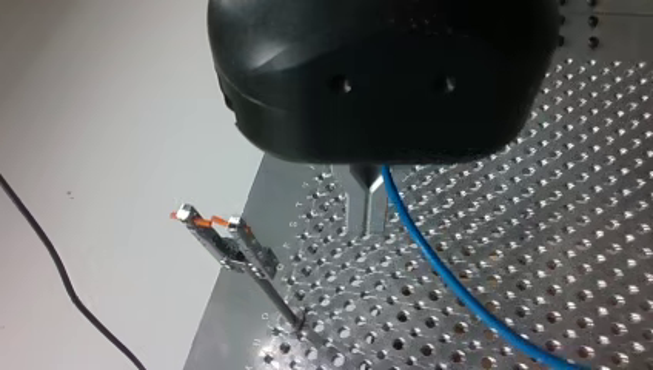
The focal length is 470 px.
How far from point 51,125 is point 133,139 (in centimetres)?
31.5

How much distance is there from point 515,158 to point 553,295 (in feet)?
0.393

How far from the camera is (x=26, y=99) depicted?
1.596 m

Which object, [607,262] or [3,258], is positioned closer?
[607,262]

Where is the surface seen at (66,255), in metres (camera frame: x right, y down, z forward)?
(-0.697, 0.146, 1.237)

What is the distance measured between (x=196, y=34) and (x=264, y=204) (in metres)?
1.450

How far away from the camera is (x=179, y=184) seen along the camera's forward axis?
130.8cm

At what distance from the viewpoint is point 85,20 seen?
5.826ft

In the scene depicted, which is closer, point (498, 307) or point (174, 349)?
point (498, 307)

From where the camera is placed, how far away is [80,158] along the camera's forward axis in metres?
1.417

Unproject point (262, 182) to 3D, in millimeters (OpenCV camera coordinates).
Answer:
(-63, -15, 422)

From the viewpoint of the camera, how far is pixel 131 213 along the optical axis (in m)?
1.278

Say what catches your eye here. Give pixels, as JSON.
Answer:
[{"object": "black wire", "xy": [65, 278]}, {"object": "clip", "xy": [234, 248]}, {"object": "blue cable", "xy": [438, 270]}]

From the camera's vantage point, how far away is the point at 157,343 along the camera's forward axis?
3.504ft

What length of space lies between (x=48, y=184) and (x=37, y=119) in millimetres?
297

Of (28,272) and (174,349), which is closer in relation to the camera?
(174,349)

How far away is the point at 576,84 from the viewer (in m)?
0.423

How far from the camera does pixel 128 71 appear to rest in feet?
5.238
